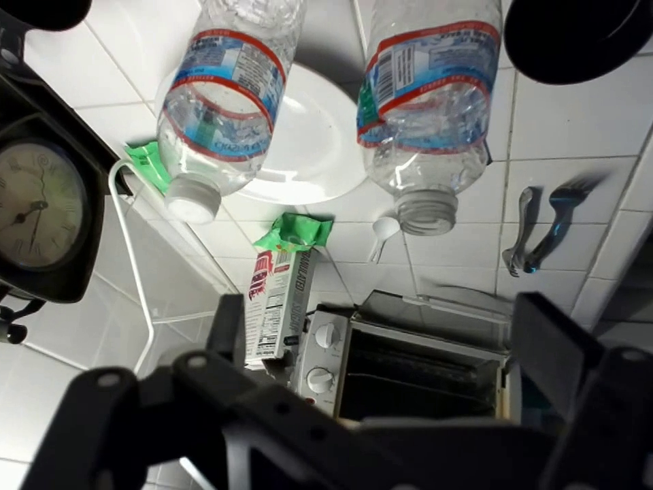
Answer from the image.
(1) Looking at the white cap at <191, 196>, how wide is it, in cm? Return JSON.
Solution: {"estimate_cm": 2.7}
